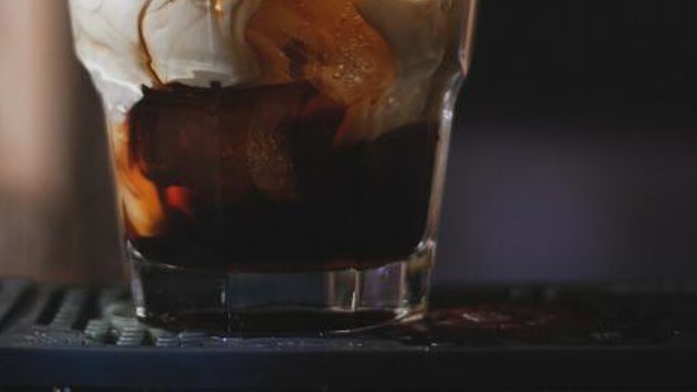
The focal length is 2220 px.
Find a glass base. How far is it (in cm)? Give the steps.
Position in the image: (281, 298)
Opposite edges: (134, 301), (428, 292)
Apparent span = √((428 - 134)² + (301 - 292)²) = 294 px
True span ≈ 6.0 cm
Depth = focal length · true span / apparent span = 2220 · 6.0 / 294 = 45.3 cm
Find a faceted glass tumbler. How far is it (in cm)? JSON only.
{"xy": [275, 59], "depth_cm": 44.5}
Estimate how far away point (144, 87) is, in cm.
45.9
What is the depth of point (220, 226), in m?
0.455
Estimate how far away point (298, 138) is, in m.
0.450
